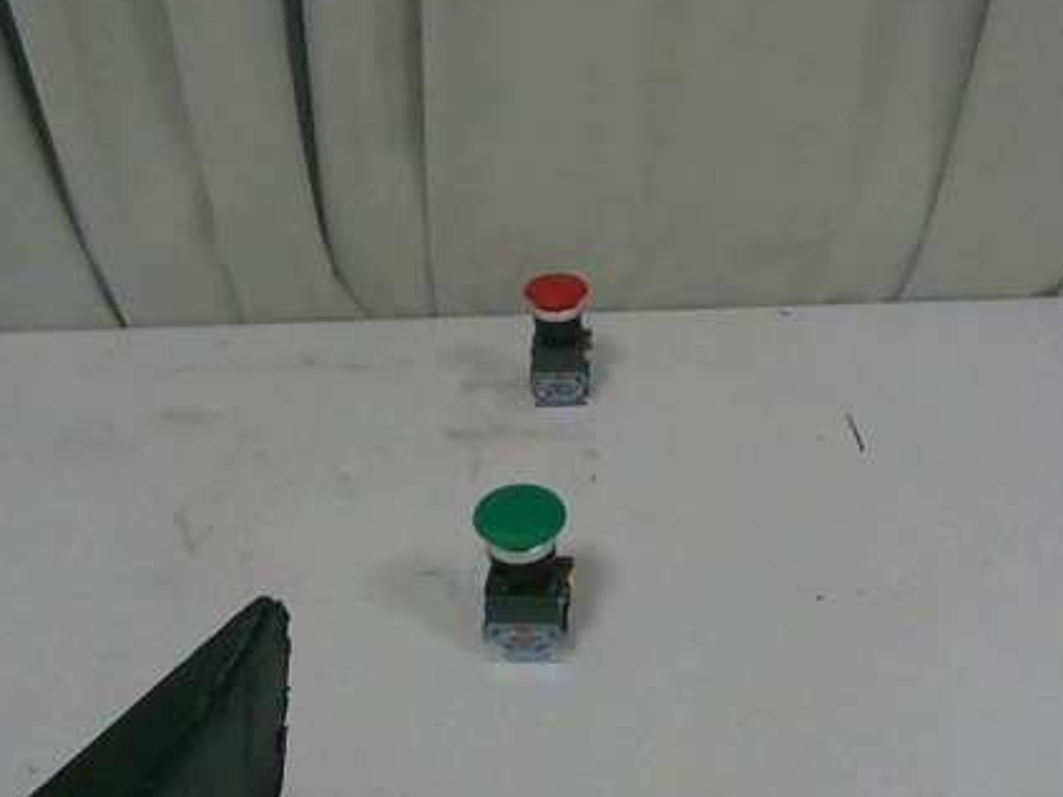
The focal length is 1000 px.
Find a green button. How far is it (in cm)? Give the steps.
Pixel: (516, 516)
Opposite edges: (473, 517), (564, 517)
Span in the image = 564 - 473 = 91 px
Real span: about 3.6 cm
Distance = focal length * real span / span in the image = 1000 * 3.6 / 91 = 39.6 cm
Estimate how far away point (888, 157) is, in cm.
64.3
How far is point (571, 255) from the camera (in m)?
0.678
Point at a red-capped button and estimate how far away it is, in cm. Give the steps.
Pixel: (556, 290)
Opposite edges: (523, 292), (586, 292)
Span in the image = 586 - 523 = 63 px
Real span: about 3.6 cm
Distance = focal length * real span / span in the image = 1000 * 3.6 / 63 = 57.1 cm
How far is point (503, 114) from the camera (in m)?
0.611
